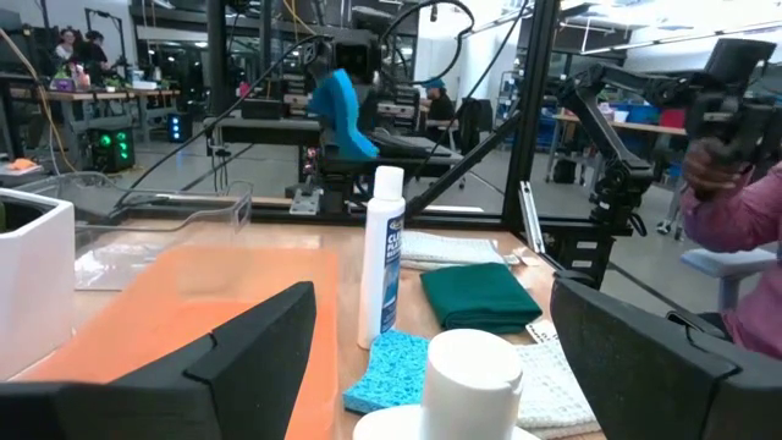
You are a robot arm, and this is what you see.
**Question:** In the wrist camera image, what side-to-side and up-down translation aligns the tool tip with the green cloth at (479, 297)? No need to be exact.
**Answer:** Right 88 millimetres; down 184 millimetres.

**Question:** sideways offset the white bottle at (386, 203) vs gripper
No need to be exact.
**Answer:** Left 18 millimetres.

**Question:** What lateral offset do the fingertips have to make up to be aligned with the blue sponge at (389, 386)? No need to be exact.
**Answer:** Left 15 millimetres.

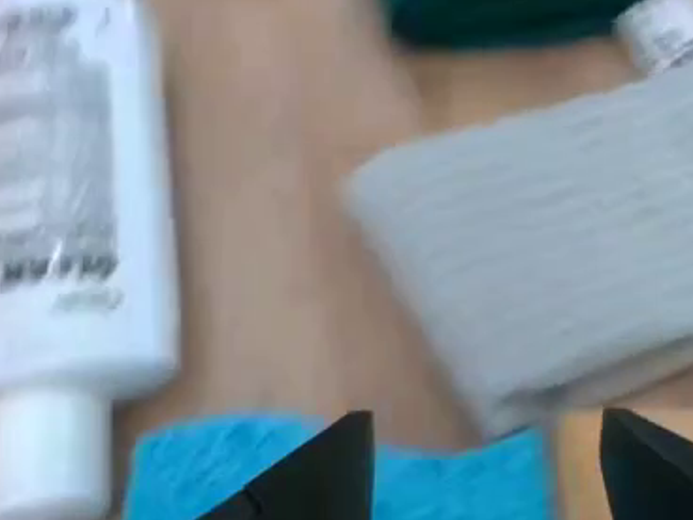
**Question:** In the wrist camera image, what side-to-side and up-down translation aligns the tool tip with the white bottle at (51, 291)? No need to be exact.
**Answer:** Left 113 millimetres; up 7 millimetres.

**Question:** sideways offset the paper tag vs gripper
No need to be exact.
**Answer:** Right 92 millimetres.

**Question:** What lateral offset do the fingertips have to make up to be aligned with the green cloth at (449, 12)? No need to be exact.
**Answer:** Left 2 millimetres.

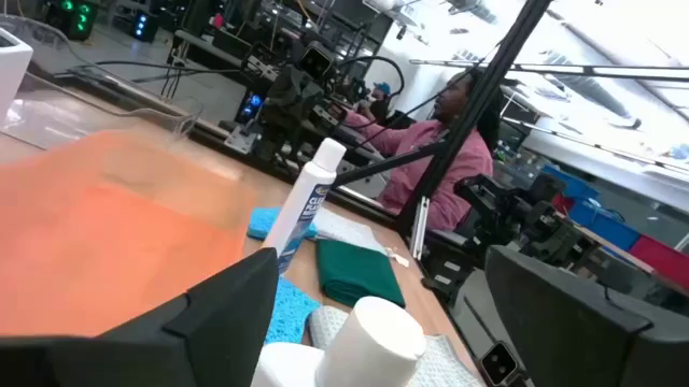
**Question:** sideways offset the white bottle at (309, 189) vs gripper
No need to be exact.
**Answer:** Left 50 millimetres.

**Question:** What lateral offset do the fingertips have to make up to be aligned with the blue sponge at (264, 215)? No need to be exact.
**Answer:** Left 139 millimetres.

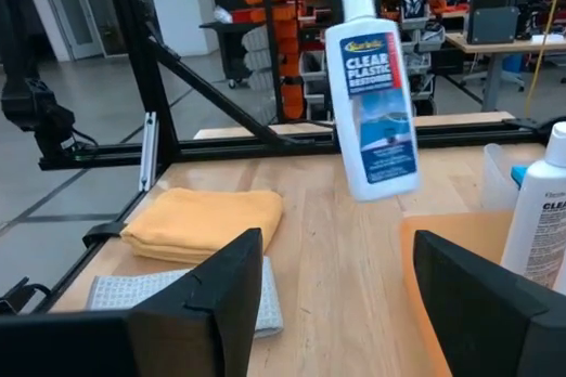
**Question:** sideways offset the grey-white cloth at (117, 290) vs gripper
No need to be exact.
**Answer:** Left 213 millimetres.

